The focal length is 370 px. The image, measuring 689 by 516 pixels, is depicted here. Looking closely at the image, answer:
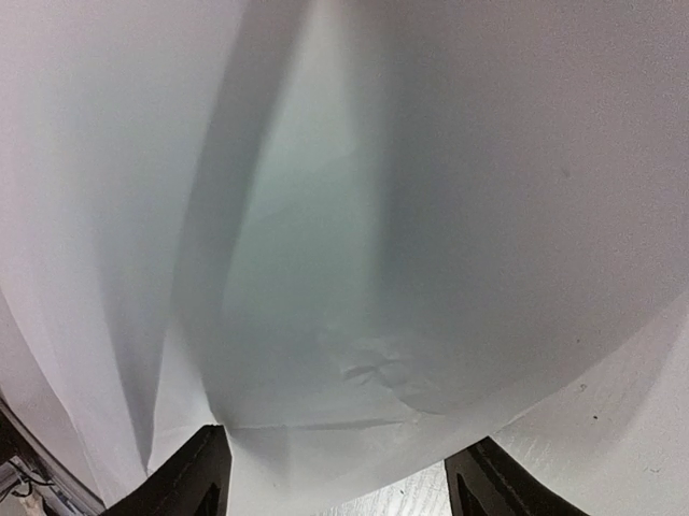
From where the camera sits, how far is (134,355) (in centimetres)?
15.4

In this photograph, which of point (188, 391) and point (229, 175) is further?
point (188, 391)

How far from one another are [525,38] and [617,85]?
2.3 cm

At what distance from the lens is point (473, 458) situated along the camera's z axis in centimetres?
8.1

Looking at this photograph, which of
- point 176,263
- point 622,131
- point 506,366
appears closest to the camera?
point 622,131

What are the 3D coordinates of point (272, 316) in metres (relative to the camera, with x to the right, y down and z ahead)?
(-0.020, 0.018, 0.112)

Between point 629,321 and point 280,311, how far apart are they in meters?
0.098

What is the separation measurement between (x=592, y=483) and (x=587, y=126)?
0.112 meters

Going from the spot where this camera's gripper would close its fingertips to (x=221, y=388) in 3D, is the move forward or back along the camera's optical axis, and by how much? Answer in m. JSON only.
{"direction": "forward", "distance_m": 0.039}

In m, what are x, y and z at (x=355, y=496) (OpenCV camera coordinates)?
(0.008, 0.095, 0.127)

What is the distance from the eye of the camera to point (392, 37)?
0.075m

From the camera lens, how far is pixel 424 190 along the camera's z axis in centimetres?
8.4

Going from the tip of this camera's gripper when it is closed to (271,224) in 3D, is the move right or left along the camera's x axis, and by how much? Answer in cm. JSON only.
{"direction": "left", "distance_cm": 2.0}

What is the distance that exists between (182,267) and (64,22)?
13.4 centimetres

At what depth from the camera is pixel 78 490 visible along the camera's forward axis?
305 mm

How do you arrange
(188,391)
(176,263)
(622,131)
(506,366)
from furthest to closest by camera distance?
(188,391), (176,263), (506,366), (622,131)

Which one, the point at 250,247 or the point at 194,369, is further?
the point at 194,369

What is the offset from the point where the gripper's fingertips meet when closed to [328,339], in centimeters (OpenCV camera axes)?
(-0.5, -2.8, 1.3)

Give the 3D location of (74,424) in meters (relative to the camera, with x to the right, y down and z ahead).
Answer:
(-0.218, 0.138, 0.234)

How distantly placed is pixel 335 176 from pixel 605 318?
0.255 ft

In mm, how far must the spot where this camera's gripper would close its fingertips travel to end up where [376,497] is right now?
52

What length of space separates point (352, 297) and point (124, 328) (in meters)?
0.117

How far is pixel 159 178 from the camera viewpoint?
0.114 metres

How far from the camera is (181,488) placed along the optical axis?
0.067 meters

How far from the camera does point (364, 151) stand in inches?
3.38

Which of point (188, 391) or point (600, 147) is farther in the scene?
point (188, 391)

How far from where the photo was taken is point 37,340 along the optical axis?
0.700 ft
